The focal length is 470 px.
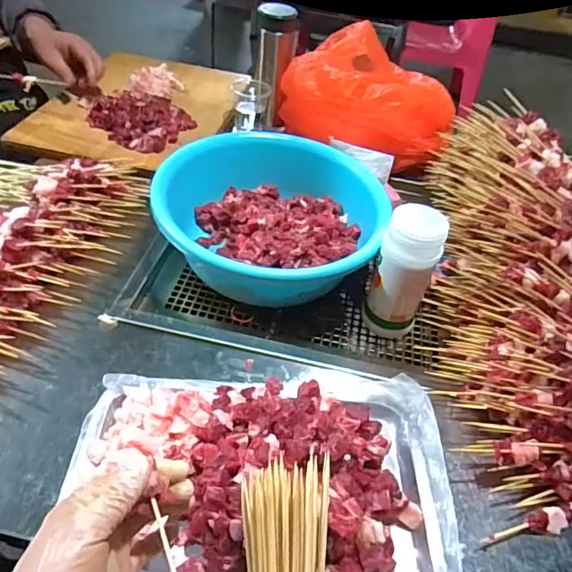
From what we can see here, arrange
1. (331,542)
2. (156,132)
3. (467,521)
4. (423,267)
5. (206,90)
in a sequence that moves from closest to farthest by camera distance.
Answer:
(331,542), (467,521), (423,267), (156,132), (206,90)

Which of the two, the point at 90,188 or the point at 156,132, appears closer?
the point at 90,188

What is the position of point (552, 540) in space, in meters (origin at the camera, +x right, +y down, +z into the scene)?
(0.232, 0.221, 0.406)

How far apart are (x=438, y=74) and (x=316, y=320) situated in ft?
6.003

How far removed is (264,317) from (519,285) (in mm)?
364

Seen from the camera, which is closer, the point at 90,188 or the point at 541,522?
the point at 541,522

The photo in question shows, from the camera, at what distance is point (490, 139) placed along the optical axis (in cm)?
61.2

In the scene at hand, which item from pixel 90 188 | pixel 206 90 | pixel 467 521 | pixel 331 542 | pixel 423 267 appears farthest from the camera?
pixel 206 90

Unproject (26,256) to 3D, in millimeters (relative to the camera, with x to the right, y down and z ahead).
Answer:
(-300, -34, 539)

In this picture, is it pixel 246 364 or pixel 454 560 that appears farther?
pixel 246 364

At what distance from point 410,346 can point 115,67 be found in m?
0.825

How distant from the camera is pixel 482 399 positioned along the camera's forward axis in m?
0.475

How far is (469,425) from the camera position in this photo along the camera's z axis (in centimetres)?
47.4

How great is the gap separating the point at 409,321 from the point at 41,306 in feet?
1.421

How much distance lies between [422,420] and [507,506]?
102mm

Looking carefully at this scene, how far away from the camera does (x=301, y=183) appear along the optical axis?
0.706 metres

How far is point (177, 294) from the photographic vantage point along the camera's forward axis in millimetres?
590

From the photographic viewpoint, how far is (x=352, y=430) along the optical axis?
0.397 metres

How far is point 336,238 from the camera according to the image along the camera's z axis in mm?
639

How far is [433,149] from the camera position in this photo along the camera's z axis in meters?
0.771

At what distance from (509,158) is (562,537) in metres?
0.423

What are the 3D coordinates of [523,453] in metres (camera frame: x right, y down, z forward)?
(0.211, 0.149, 0.414)

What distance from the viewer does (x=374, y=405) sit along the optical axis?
467 millimetres
